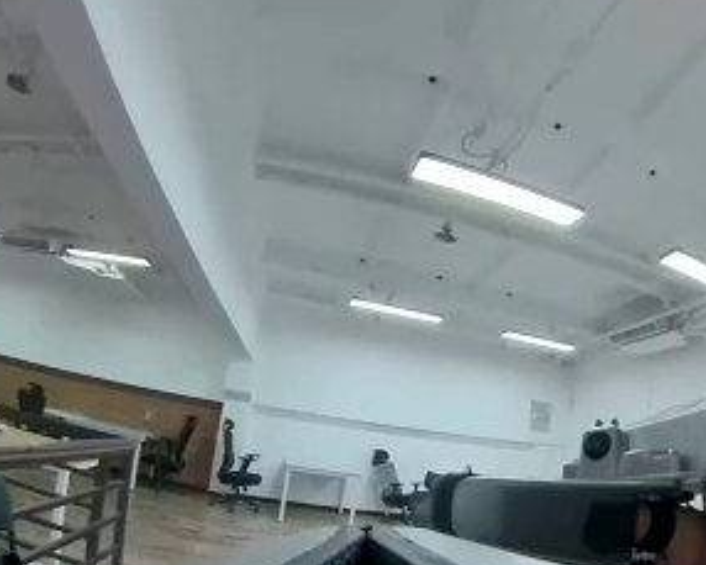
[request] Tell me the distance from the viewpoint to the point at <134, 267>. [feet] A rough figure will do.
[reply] 17ft
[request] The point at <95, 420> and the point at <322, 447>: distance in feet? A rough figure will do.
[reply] 12ft
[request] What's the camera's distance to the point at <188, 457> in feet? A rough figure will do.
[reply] 16ft
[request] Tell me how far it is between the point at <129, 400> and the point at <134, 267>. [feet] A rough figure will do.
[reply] 7ft
